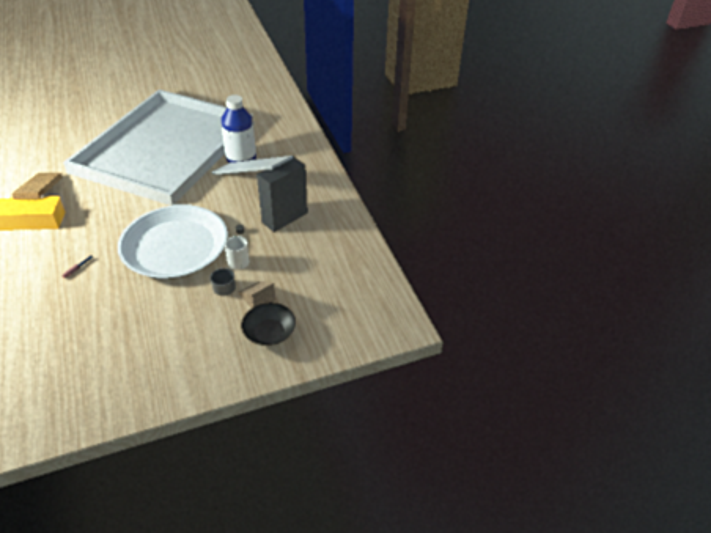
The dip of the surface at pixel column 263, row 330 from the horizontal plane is 3°.
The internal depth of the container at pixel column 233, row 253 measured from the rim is 4 cm.
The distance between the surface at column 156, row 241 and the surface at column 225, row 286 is 19 cm.
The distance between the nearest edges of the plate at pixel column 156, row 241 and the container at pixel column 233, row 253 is 1 cm.
